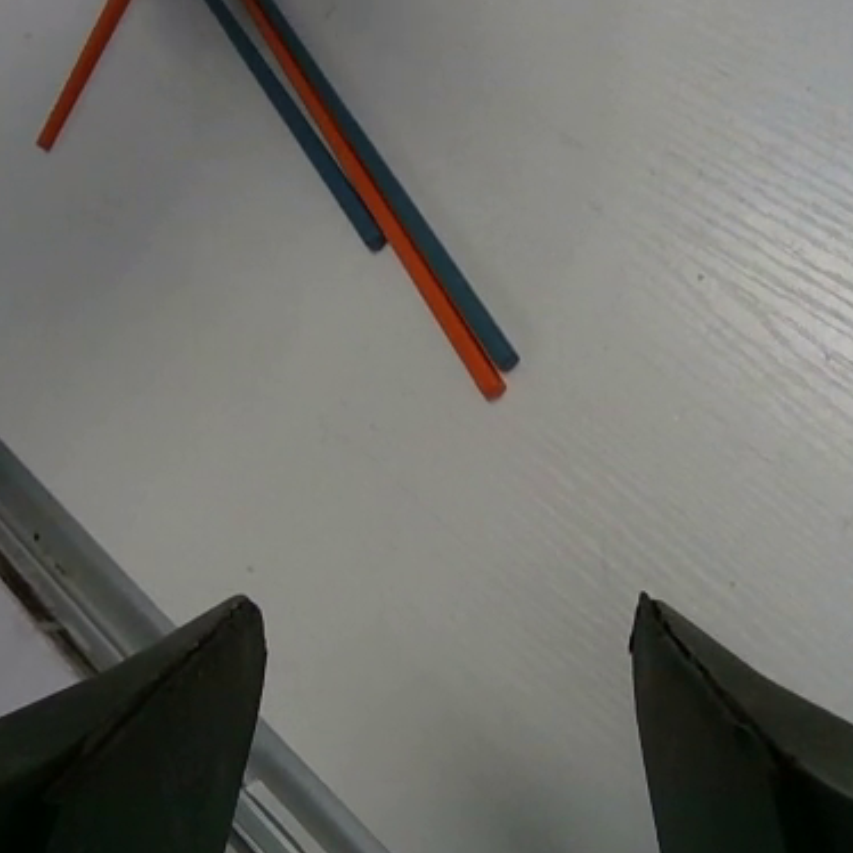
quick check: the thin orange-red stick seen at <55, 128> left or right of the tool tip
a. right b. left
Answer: b
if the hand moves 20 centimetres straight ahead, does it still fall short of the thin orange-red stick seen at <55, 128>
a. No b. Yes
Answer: b
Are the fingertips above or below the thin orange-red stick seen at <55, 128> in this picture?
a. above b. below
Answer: b
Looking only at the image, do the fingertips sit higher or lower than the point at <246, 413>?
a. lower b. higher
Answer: a
